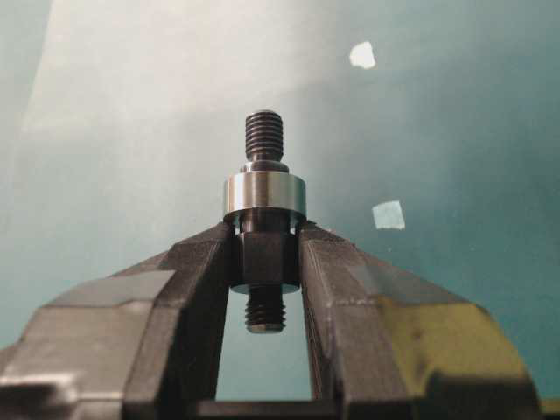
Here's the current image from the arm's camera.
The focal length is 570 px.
[INFO] measured depth of the point at (293, 222): 6.1 inches
[INFO] nearest pick (the point at (255, 139), the point at (35, 95)): the point at (255, 139)
[INFO] the shaft at (263, 237) range from camera: 5.7 inches
[INFO] the point at (548, 315) depth (from camera): 7.2 inches
[INFO] the point at (269, 240) camera distance: 5.7 inches
